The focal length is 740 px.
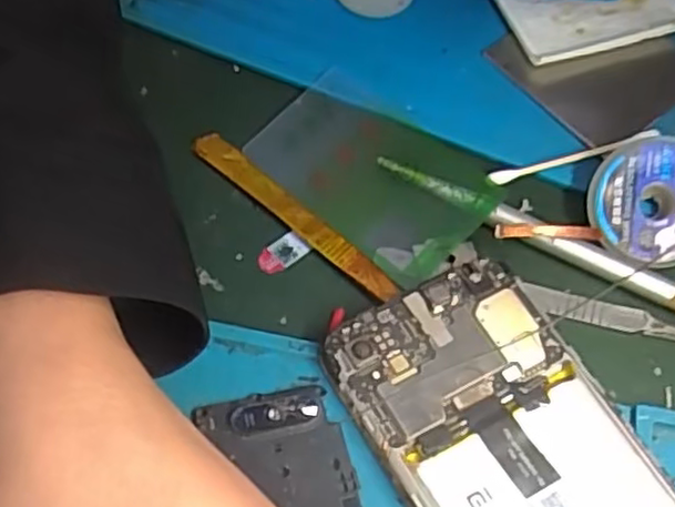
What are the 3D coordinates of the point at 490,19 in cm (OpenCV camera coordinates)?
(6.2, -9.3, 33.2)

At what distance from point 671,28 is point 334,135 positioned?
0.148m

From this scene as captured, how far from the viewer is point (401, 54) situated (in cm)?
31.6

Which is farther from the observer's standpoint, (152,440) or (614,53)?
(614,53)

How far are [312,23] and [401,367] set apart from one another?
0.160 meters

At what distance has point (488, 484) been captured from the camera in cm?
21.6

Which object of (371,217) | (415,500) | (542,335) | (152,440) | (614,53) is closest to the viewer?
(152,440)

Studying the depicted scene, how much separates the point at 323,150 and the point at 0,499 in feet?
0.614

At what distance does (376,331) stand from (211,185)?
3.38 inches

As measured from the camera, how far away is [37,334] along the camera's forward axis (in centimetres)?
15.1

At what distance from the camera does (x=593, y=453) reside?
22.4 cm

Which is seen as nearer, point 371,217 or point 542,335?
point 542,335

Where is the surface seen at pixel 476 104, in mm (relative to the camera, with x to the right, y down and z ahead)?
(53, -55, 306)

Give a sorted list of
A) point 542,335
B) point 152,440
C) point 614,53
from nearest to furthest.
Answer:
point 152,440, point 542,335, point 614,53

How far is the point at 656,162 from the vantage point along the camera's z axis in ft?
0.912

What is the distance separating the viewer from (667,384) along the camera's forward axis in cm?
25.4

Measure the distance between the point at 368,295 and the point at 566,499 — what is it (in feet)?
0.305

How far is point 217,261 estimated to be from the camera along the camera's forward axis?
262mm

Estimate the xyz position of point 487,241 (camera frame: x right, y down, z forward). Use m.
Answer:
(0.053, -0.003, 0.274)

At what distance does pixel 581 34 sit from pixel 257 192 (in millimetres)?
148

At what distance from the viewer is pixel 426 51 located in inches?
12.55

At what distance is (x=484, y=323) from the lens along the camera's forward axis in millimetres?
246
